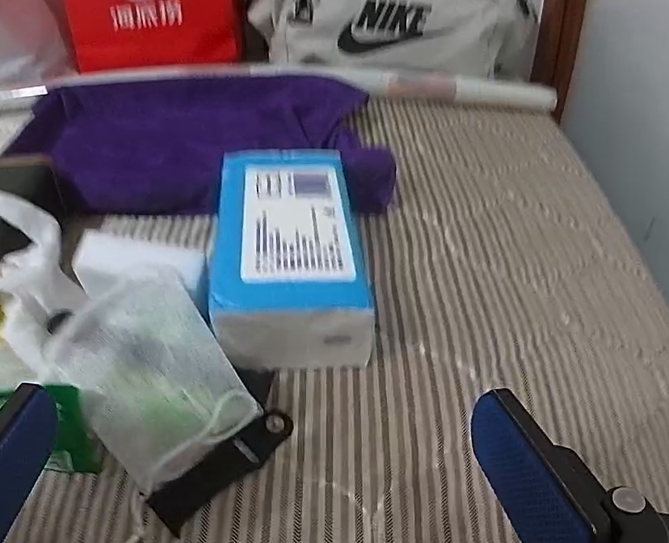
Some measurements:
How long would a straight line from point [532, 141] to point [460, 186] be (centimeters)? Format: JSON
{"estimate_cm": 15.8}
please estimate depth for point [460, 186]
In centimeters, please. Format: JSON
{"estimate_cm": 45.8}
Need the closer of point [469, 324] and point [375, 436] to the camera. Format: JSON
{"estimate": "point [375, 436]"}
Is it more than 20 cm from the camera to point [122, 257]? Format: JSON
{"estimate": true}
